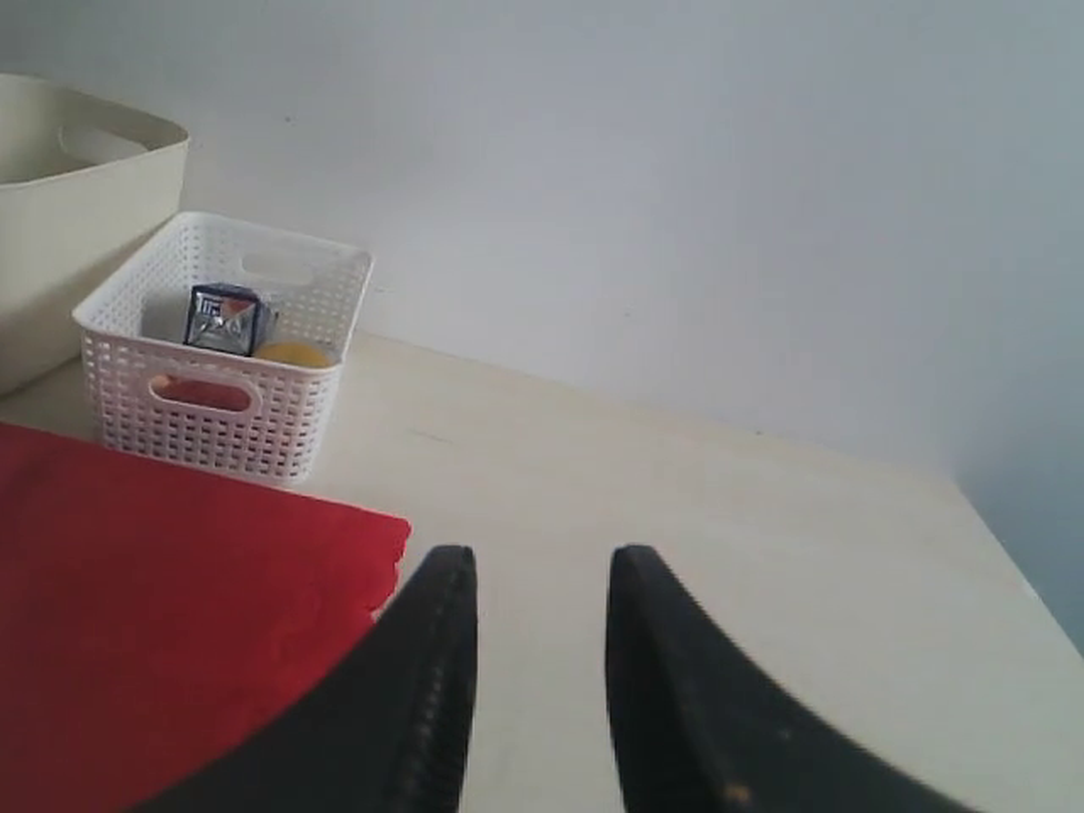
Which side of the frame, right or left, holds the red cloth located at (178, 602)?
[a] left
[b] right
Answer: [a]
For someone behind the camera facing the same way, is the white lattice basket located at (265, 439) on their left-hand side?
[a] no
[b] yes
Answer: [b]
